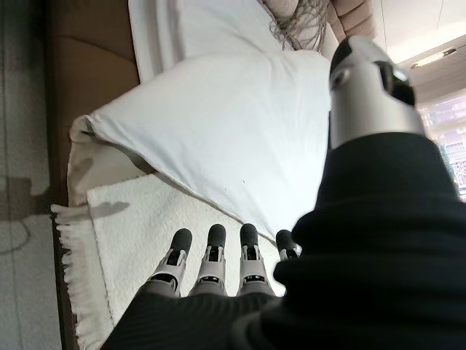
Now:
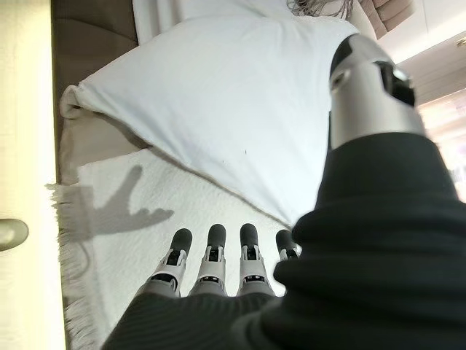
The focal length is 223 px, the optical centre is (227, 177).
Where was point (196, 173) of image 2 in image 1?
[200, 198]
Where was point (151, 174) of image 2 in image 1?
[157, 197]
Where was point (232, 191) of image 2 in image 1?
[231, 214]
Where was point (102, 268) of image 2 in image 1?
[113, 286]
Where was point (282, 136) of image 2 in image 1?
[272, 165]
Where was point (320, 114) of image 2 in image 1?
[301, 143]
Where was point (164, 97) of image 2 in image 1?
[173, 130]
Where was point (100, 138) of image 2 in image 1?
[109, 162]
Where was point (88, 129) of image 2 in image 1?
[96, 154]
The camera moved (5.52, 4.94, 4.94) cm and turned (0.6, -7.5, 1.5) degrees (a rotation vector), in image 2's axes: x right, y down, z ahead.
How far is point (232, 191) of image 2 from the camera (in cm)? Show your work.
Same point in image 1: (231, 214)
Lens distortion: small
Without the rotation = (231, 214) rotated by (-0.6, 7.5, -1.5) degrees = (261, 216)
Disparity in x = 261 - 232 = 29 px
Pixels from centre = 261 - 227 = 34 px
Depth = (focal length * move right - pixels from centre * move ahead) / disparity = (223 * 5.52 - 34 * 4.94) / 29 = (1230.96 - 167.96) / 29 = 1063 / 29 = 36.7 cm
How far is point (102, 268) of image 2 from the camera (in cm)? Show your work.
Same point in image 1: (113, 286)
Lens distortion: small
Without the rotation = (113, 286) rotated by (-0.6, 7.5, -1.5) degrees = (150, 285)
Disparity in x = 150 - 102 = 48 px
Pixels from centre = 150 - 227 = -77 px
Depth = (focal length * move right - pixels from centre * move ahead) / disparity = (223 * 5.52 - (-77) * 4.94) / 48 = (1230.96 - (-380.38)) / 48 = 1611.34 / 48 = 33.6 cm
